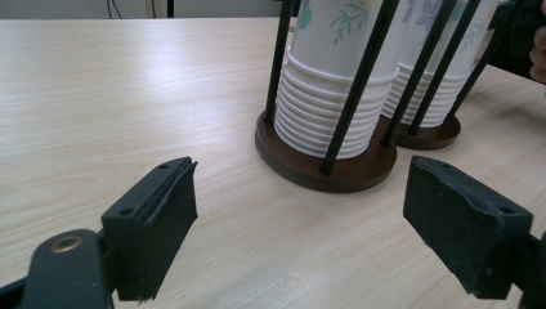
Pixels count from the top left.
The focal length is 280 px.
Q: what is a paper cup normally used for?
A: It's used for holding a drink.
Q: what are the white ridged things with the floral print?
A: Stacks of paper cups
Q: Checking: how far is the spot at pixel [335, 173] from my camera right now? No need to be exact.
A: Around 17 centimeters
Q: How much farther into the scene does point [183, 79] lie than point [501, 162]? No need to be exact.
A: Around 5 centimeters
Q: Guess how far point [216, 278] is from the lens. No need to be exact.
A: Around 13 centimeters
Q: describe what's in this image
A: A gripper's two dark jaws are open over a light wood-grain table, facing stacks of floral white cups in a holder with round brown bases and black rods, with part of a hand at the right edge.
